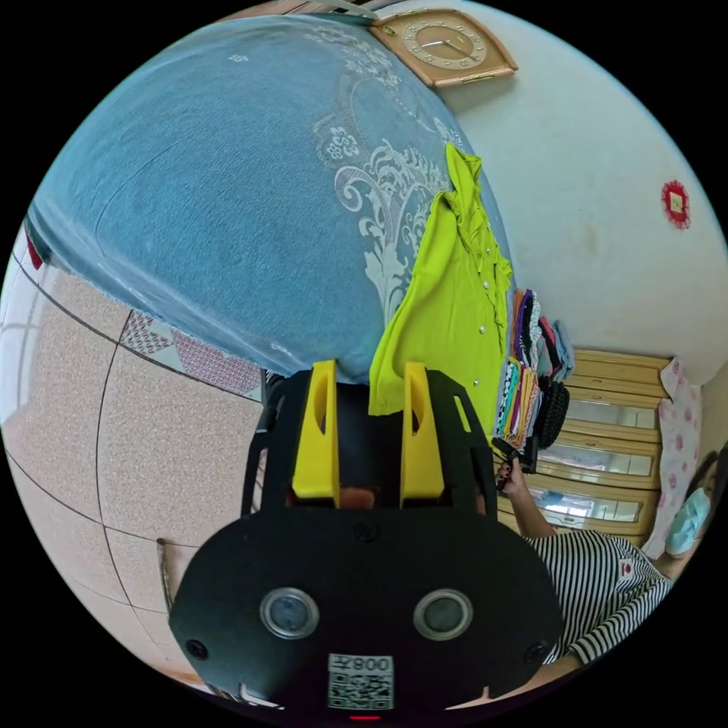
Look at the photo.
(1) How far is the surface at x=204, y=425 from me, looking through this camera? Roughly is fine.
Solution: 758mm or so.
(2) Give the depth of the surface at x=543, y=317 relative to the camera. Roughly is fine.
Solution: The surface at x=543, y=317 sits about 1761mm away.
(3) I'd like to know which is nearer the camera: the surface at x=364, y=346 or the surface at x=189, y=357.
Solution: The surface at x=364, y=346 is in front.
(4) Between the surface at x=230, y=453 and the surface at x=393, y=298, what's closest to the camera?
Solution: I'd say the surface at x=393, y=298.
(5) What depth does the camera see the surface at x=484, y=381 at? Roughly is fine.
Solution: Approximately 742mm.
